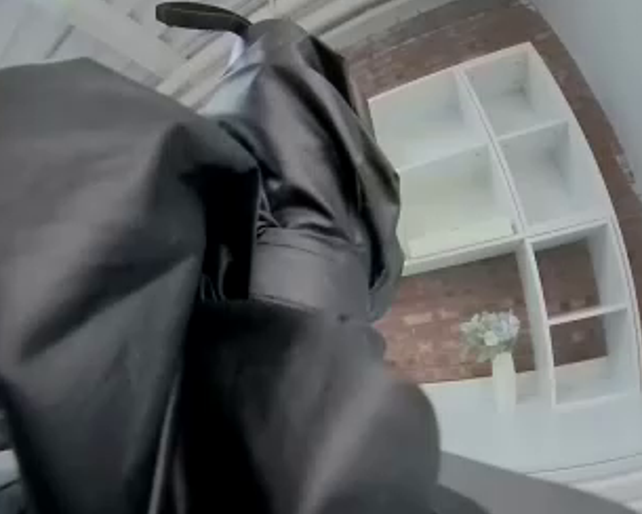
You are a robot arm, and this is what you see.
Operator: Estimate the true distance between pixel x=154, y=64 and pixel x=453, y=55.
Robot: about 1.65 m
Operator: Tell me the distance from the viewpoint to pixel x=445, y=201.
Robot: about 1.30 m
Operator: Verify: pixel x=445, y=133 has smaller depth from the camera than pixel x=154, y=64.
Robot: yes
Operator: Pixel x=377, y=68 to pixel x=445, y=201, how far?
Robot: about 0.84 m
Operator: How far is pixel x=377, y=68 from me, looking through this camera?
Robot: about 1.61 m
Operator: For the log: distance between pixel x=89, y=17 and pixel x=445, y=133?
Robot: about 1.83 m
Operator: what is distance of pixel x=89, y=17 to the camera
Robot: about 1.15 m
